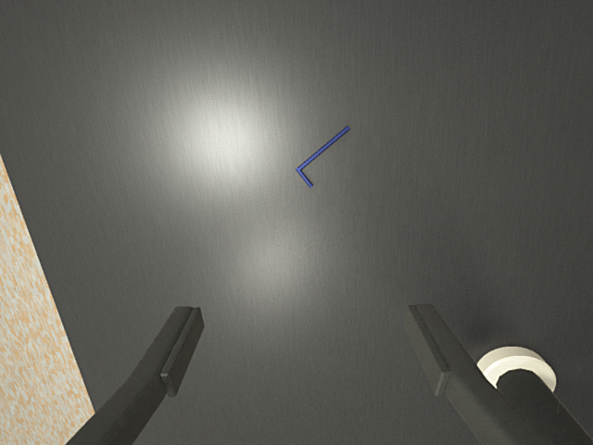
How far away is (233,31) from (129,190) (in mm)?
257

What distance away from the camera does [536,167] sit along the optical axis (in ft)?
0.996

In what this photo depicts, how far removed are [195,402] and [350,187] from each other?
477mm

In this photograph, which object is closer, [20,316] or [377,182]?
[377,182]

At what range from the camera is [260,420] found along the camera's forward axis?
479 millimetres

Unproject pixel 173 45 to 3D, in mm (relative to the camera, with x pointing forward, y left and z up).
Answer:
(327, 149, 215)

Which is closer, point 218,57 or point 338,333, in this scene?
point 218,57

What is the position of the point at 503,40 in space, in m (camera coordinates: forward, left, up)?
(0.277, -0.213, 0.187)

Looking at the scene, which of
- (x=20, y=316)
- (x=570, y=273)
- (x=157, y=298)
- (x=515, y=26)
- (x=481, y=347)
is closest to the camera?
(x=515, y=26)

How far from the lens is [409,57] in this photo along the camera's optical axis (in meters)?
0.293

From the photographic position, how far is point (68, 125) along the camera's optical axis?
14.87 inches

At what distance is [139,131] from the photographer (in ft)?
1.194

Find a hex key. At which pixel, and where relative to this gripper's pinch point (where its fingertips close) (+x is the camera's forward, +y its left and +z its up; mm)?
(318,154), offset (229, -24, 120)

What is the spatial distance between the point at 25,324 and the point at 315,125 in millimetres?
2238

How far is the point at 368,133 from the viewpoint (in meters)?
0.321

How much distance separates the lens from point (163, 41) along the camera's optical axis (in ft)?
1.074

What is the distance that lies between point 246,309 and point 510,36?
0.462m

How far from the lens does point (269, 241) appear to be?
0.380 m
